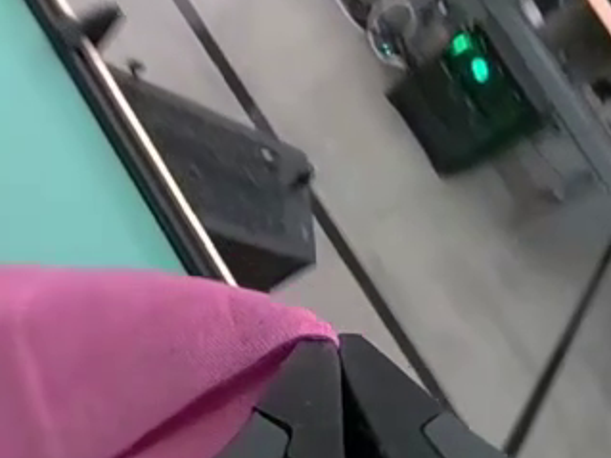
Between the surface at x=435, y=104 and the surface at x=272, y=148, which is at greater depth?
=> surface at x=435, y=104
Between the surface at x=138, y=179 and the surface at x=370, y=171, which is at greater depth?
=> surface at x=370, y=171
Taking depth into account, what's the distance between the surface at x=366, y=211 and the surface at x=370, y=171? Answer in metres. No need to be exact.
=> 0.2
